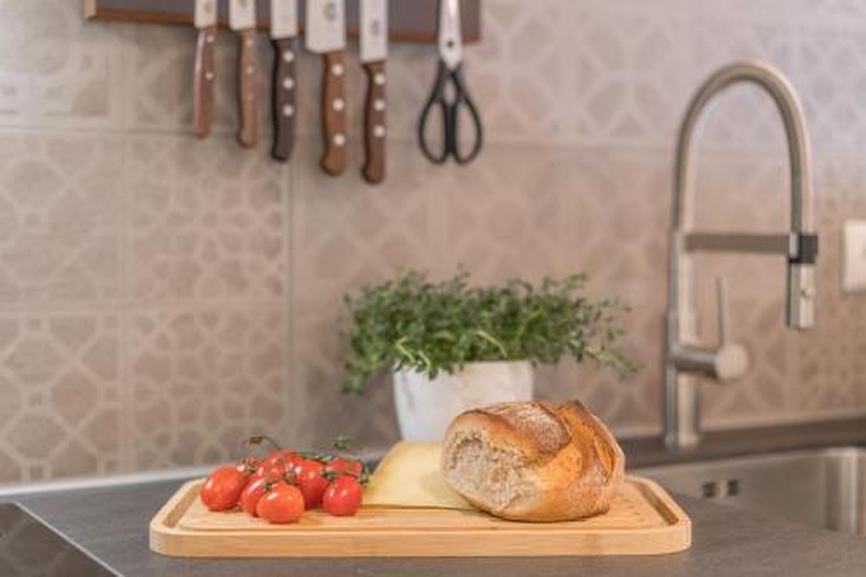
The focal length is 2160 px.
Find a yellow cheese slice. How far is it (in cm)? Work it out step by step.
Pixel: (413, 480)
Endpoints: (373, 473), (471, 506)
Apparent span = sqrt((471 - 373)**2 + (506 - 473)**2) = 103 px
True span ~ 8.9 cm
Depth = focal length * true span / apparent span = 2160 * 8.9 / 103 = 186.6 cm
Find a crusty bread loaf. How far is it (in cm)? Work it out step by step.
Pixel: (532, 461)
Endpoints: (442, 451), (622, 470)
Apparent span = sqrt((622 - 442)**2 + (470 - 451)**2) = 181 px
True span ~ 14.9 cm
Depth = focal length * true span / apparent span = 2160 * 14.9 / 181 = 177.8 cm
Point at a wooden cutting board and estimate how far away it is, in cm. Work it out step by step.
Pixel: (421, 529)
Endpoints: (151, 534), (686, 529)
Apparent span = sqrt((686 - 151)**2 + (534 - 529)**2) = 535 px
True span ~ 43.1 cm
Depth = focal length * true span / apparent span = 2160 * 43.1 / 535 = 174.0 cm
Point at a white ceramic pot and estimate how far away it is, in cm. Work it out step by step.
Pixel: (456, 395)
Endpoints: (397, 413), (530, 371)
Apparent span = sqrt((530 - 397)**2 + (413 - 371)**2) = 139 px
True span ~ 13.3 cm
Depth = focal length * true span / apparent span = 2160 * 13.3 / 139 = 206.7 cm
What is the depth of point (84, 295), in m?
2.056
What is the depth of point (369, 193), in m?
2.206
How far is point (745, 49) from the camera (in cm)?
245.5
